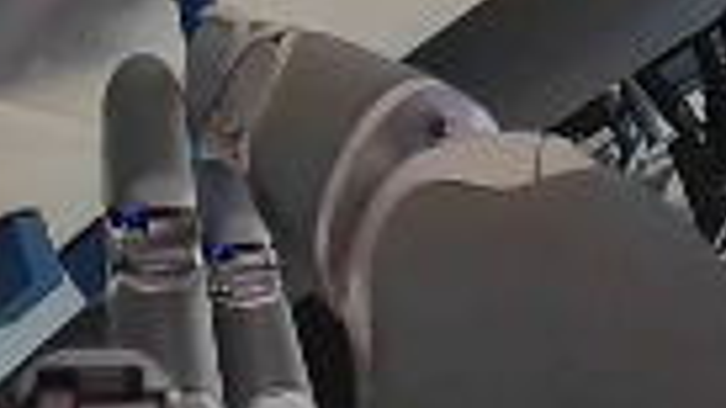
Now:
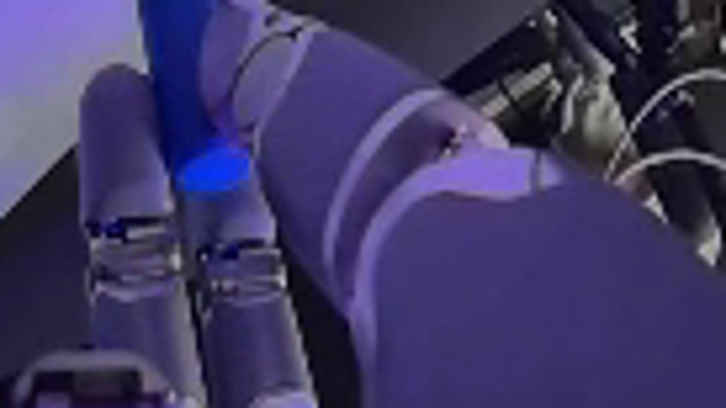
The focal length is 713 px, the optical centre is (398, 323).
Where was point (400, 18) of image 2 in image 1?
[507, 90]
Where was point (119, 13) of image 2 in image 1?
hidden
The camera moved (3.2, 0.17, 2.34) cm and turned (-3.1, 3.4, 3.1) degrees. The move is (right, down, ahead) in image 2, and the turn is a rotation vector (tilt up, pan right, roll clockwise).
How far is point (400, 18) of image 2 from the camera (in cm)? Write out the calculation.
In image 1: (507, 90)
Lens distortion: too large to triangulate
Depth by eye ≈ 38.6 cm
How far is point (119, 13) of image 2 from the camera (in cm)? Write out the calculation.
In image 1: hidden, so can't triangulate
Depth by eye ≈ 18.6 cm
